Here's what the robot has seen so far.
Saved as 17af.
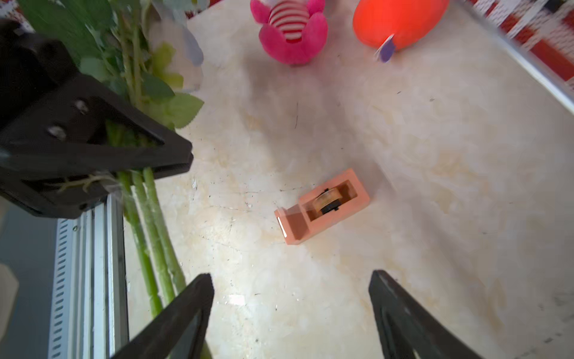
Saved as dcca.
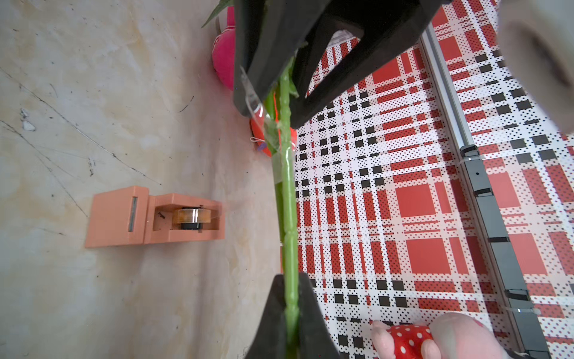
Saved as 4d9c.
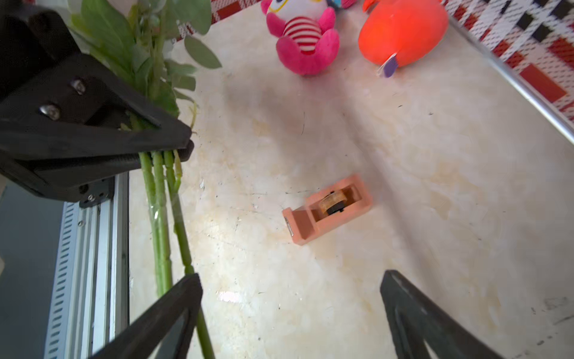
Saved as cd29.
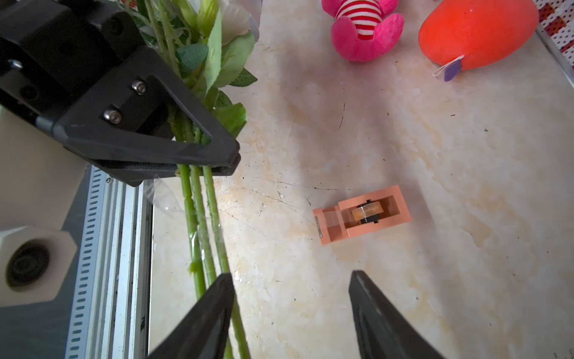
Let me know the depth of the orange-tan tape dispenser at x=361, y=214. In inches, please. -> 10.1 in
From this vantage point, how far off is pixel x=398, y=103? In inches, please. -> 13.6 in
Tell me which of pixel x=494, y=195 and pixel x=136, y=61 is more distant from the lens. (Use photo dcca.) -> Pixel x=494, y=195
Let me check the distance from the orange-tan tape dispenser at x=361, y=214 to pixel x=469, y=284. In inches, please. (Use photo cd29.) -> 6.5 in
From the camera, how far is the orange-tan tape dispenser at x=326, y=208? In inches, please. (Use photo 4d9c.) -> 10.4 in
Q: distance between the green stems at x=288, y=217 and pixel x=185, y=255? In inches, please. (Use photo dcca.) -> 9.7 in
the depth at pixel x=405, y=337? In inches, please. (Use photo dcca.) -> 13.4 in
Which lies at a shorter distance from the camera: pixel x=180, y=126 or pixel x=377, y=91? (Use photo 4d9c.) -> Pixel x=180, y=126
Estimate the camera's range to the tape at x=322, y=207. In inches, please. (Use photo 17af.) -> 10.0 in
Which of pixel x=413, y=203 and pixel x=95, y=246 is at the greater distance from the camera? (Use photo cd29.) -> Pixel x=95, y=246
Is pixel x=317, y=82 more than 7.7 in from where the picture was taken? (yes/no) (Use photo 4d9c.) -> Yes
